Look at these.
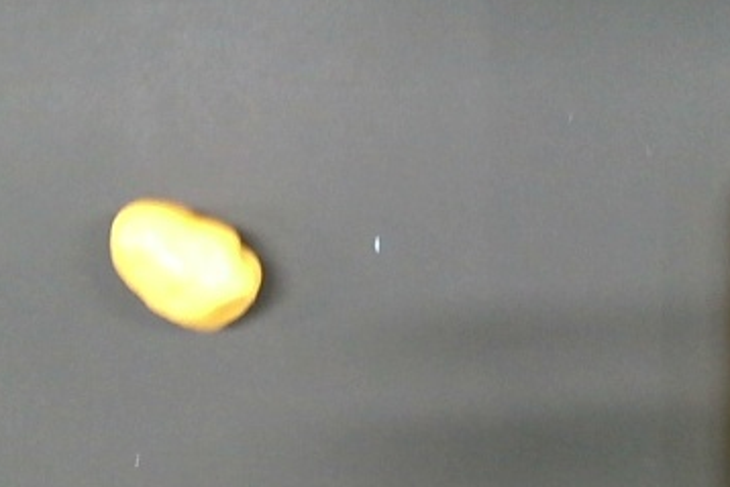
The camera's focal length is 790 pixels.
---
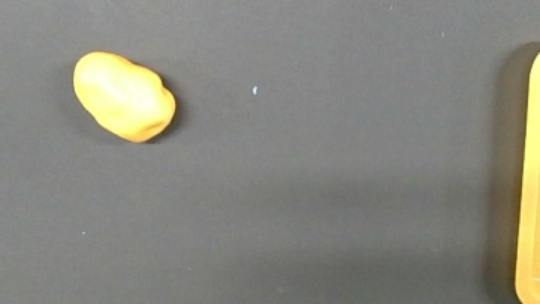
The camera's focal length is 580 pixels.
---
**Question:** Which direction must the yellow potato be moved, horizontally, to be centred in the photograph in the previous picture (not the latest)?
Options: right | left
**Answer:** right

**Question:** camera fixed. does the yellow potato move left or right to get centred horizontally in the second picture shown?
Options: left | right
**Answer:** right

